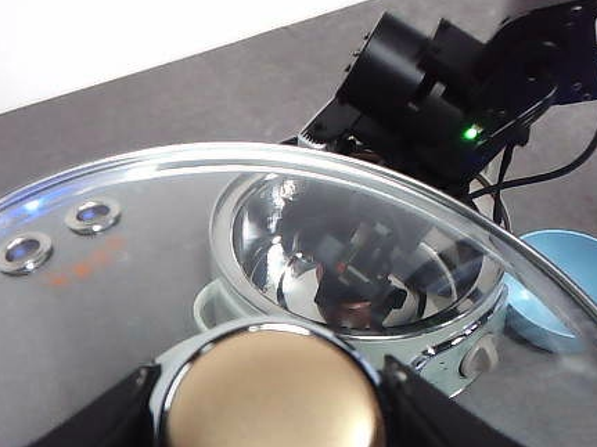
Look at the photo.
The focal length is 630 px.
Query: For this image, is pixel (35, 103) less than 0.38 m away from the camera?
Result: no
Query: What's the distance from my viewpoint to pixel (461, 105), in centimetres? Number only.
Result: 39.4
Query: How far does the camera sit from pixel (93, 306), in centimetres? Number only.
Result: 19.3
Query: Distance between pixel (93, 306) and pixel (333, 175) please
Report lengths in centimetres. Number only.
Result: 9.0
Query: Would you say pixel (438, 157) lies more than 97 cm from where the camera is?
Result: no
